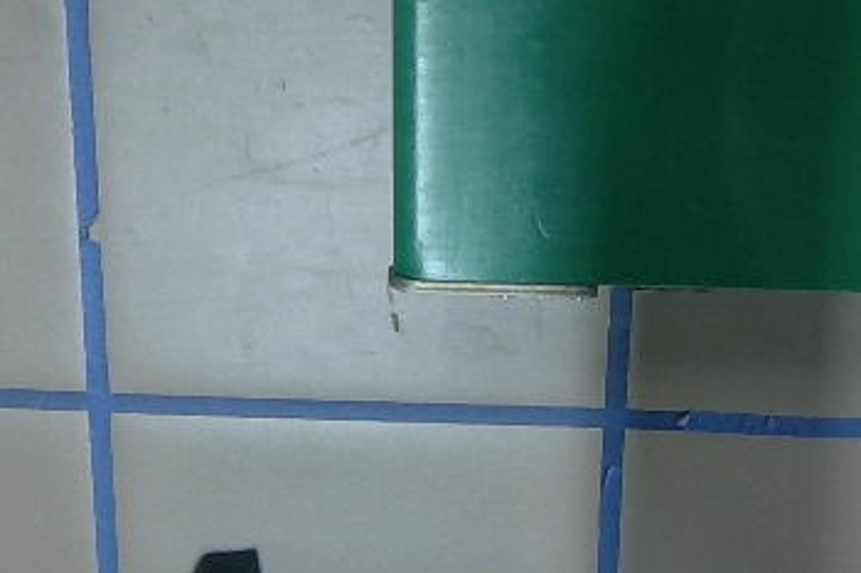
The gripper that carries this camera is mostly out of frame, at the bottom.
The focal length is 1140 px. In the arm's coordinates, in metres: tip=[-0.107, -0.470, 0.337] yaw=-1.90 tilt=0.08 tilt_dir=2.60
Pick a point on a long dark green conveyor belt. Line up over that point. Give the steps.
Long dark green conveyor belt: pixel (778, 92)
Spot straight below the gripper: (562, 175)
Gap right in the picture ≈ 0.080 m
Gap up in the picture ≈ 0.029 m
Picture right, in the arm's axes = (cos(yaw), sin(yaw)) = (cos(-1.90), sin(-1.90)) = (-0.323, -0.946)
Picture up, in the arm's axes = (-sin(yaw), cos(yaw)) = (0.946, -0.323)
Move = gap right * picture right + gap up * picture up = 0.080 * (-0.323, -0.946) + 0.029 * (0.946, -0.323) = (0.002, -0.085) m
New position = tip + move = (-0.107, -0.470) + (0.002, -0.085) = (-0.105, -0.555) m
Length of the move = sqrt(0.002^2 + (-0.085)^2) = 0.085 m
Lined up before the move (within 0.02 m)? 0.085 >= 0.02, so no
